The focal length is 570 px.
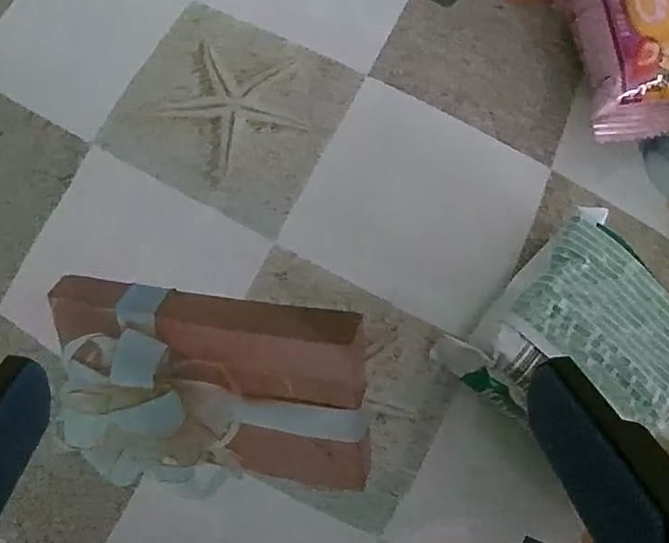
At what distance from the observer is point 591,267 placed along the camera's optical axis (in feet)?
0.443

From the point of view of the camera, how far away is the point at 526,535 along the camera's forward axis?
146 millimetres

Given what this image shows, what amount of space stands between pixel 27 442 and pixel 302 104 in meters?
0.121

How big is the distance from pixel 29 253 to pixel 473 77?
150mm

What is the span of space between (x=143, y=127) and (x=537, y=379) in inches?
5.14

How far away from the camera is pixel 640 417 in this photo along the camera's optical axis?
0.415 ft

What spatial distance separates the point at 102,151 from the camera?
15.9 centimetres

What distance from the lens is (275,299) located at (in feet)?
0.508

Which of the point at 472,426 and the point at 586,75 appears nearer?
the point at 472,426

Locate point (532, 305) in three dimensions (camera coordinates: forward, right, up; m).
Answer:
(0.134, 0.049, -0.009)

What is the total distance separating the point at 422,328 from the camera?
0.156 meters

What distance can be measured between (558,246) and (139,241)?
11.6 centimetres

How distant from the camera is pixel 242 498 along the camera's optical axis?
14.4 centimetres

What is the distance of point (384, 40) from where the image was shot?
17.0cm

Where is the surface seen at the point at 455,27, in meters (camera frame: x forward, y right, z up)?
(0.172, 0.042, 0.080)

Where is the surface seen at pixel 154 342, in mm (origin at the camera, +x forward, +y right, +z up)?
(151, -50, -21)

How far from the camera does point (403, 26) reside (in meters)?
0.171

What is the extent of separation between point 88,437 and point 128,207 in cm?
6.9

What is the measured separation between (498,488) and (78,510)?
0.119 metres

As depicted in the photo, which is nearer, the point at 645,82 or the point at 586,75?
the point at 645,82
